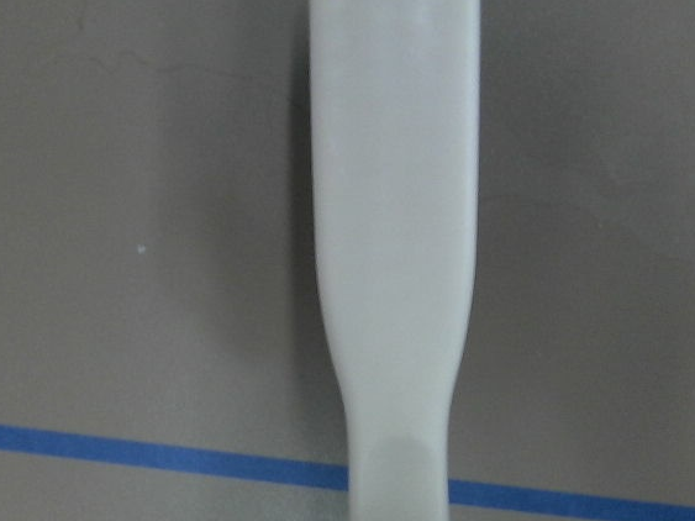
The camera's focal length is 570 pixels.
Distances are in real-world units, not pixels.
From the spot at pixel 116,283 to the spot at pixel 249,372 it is 2 inches.
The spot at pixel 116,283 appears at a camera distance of 8 inches.
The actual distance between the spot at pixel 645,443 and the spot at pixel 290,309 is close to 6 inches.
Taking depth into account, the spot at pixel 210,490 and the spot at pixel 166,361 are 2 inches apart.
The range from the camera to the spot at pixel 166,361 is 8 inches.
